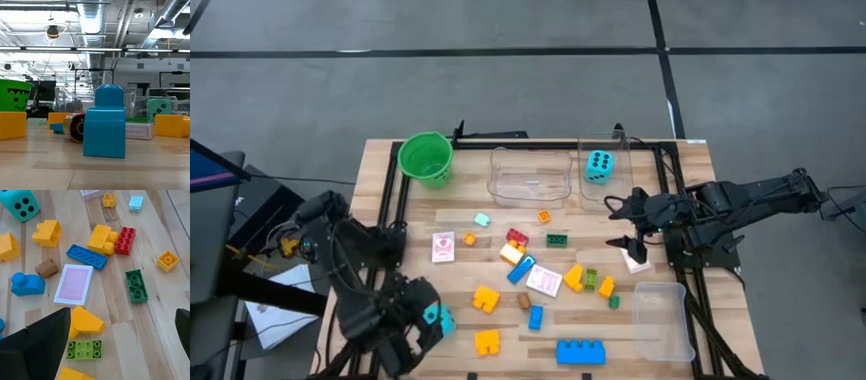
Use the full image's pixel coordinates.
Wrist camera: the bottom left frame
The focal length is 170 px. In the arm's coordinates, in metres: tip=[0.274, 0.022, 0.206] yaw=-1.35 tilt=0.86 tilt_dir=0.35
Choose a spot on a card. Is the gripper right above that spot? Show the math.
Card: pixel (73, 284)
Going straight down, the gripper lands at: (131, 354)
Error right in the picture ≈ -0.112 m
Error up in the picture ≈ 0.135 m
Picture right, in the arm's axes = (cos(yaw), sin(yaw)) = (cos(-1.35), sin(-1.35)) = (0.219, -0.976)
Picture up, in the arm's axes = (-sin(yaw), cos(yaw)) = (0.976, 0.219)
Move = error right × picture right + error up × picture up = -0.112 × (0.219, -0.976) + 0.135 × (0.976, 0.219) = (0.107, 0.139) m
New position = tip + move = (0.274, 0.022) + (0.107, 0.139) = (0.381, 0.161) m
Length of the move = √(0.107² + 0.139²) = 0.175 m
Lined up (within 0.02 m)? 0.175 ≥ 0.02, so no
